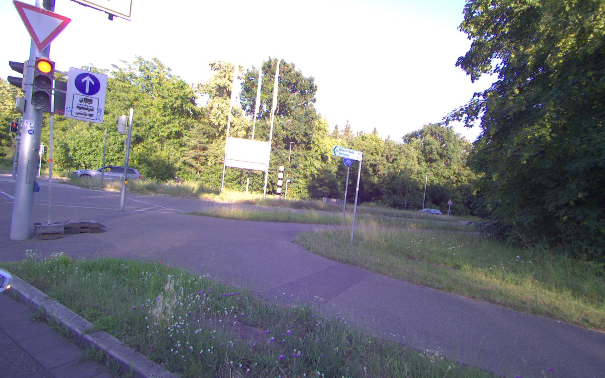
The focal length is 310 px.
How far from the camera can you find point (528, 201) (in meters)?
10.1

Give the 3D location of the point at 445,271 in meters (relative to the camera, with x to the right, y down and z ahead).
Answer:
(2.97, 1.49, 6.52)

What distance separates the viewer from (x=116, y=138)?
1588 inches

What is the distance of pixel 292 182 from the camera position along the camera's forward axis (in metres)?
49.0

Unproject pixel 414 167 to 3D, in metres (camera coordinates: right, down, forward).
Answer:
(22.77, -5.89, 63.96)

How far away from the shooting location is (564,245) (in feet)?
32.1

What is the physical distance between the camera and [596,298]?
5515 millimetres

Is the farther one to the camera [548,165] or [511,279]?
[548,165]

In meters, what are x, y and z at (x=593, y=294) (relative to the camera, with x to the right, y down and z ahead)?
(5.20, 1.68, 5.59)

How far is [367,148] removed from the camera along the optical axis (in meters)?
73.5

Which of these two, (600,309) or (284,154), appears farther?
(284,154)

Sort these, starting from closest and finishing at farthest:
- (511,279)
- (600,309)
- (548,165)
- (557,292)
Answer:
(600,309) < (557,292) < (511,279) < (548,165)

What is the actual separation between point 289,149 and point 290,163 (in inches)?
243

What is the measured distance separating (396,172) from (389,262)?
62.3 m

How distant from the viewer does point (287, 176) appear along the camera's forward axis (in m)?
47.5

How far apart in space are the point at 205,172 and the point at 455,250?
40167 millimetres

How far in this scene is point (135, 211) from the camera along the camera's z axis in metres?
11.7

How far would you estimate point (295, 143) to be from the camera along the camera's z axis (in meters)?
50.4

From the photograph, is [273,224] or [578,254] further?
[273,224]

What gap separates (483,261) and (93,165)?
1691 inches

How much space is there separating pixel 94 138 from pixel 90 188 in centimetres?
2572

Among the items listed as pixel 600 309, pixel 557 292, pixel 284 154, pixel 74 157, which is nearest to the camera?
pixel 600 309

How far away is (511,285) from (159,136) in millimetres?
49332
